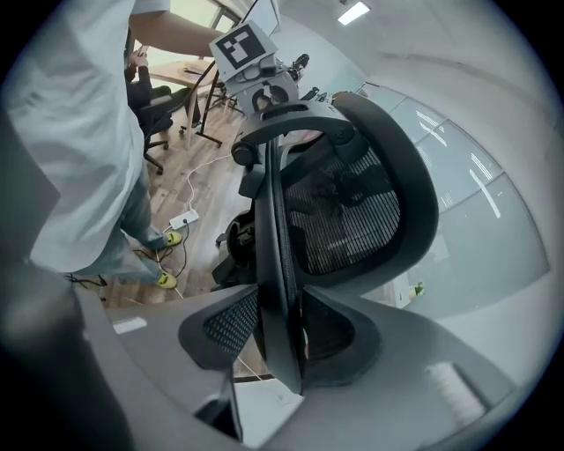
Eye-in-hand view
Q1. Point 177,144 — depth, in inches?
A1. Estimated at 43.5 in.

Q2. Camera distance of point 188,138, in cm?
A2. 105.8 cm from the camera.

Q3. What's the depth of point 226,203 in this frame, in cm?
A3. Somewhere near 115.5 cm.

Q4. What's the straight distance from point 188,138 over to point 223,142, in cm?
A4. Roughly 49.9 cm.

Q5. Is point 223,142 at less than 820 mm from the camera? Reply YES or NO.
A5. NO

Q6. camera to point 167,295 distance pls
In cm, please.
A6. Its depth is about 63.2 cm.

